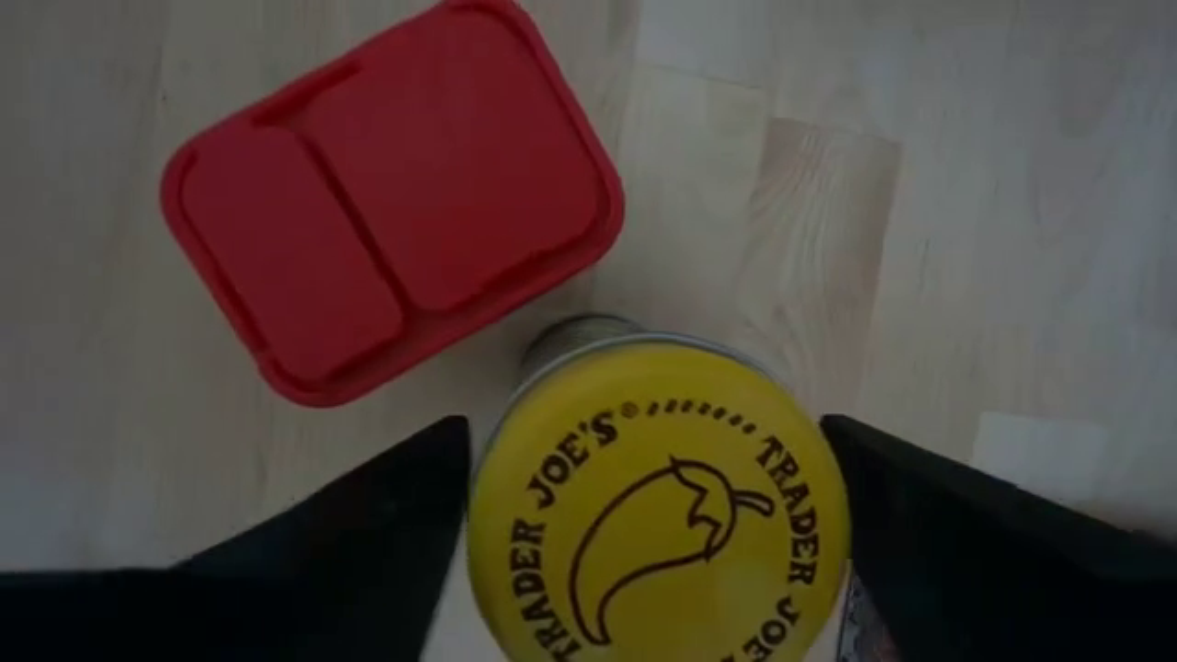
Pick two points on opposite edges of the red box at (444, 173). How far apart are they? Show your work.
Actual span ≈ 6.2 cm
Edges: (216, 300), (576, 100)
Apparent span = sqrt((576 - 216)^2 + (300 - 100)^2) = 412 px
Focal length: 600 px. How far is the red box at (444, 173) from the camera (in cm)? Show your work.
Distance = focal length * actual span / apparent span = 600 * 6.2 / 412 = 9.0 cm
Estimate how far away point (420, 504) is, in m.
0.081
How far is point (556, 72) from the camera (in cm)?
8.9
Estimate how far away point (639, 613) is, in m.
0.069
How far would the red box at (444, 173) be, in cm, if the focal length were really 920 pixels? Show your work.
Distance = focal length * actual span / apparent span = 920 * 6.2 / 412 = 13.8 cm
